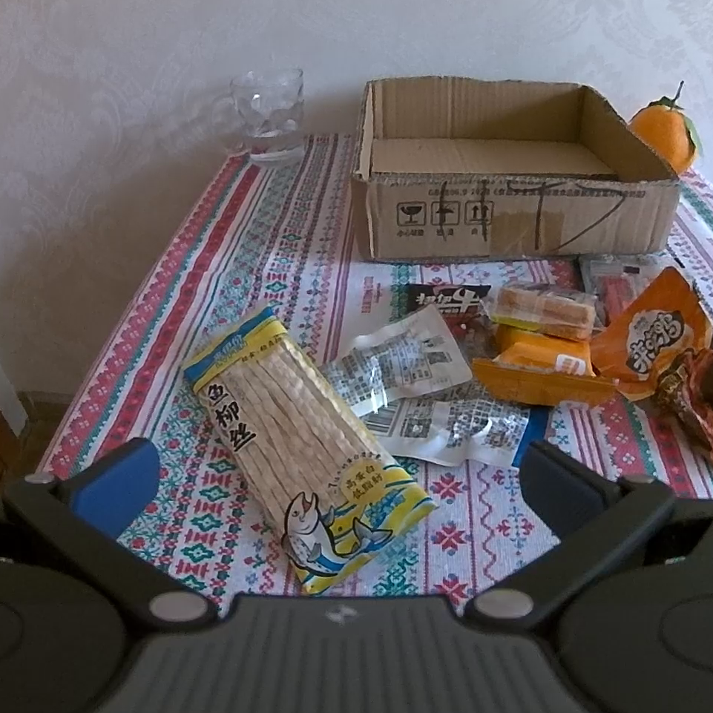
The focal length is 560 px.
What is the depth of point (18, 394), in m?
0.987
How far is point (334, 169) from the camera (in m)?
0.567
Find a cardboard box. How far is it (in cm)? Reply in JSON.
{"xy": [592, 191], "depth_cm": 36.1}
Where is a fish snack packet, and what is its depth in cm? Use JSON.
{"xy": [337, 499], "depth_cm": 23.9}
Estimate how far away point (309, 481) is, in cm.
25.1
